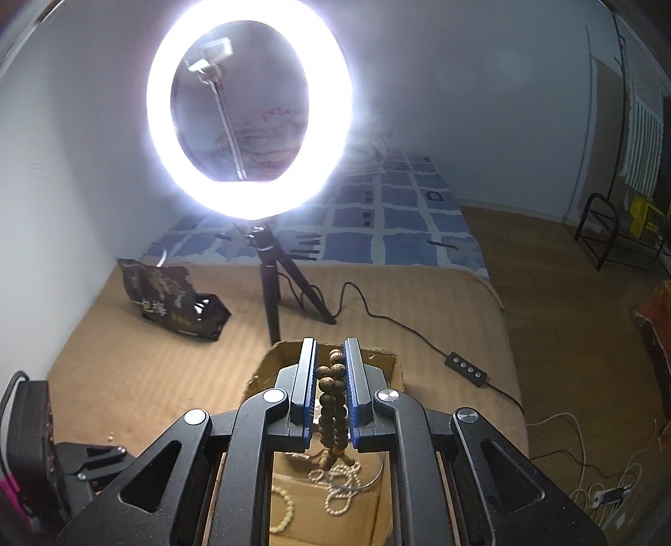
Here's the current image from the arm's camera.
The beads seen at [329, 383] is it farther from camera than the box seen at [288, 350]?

No

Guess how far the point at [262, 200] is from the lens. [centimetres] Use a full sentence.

Relative to the camera, the point at [262, 200] sits at a depth of 26.0 centimetres.

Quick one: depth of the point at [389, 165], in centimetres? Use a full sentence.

Along the camera's viewing axis, the point at [389, 165] is 109.5 centimetres out.

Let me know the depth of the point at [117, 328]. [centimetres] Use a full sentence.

Measured from the camera, the point at [117, 328] is 43.4 centimetres away.

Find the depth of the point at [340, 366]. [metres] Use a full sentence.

The point at [340, 366] lies at roughly 0.112 metres from the camera.

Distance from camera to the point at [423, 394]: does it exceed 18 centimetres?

Yes

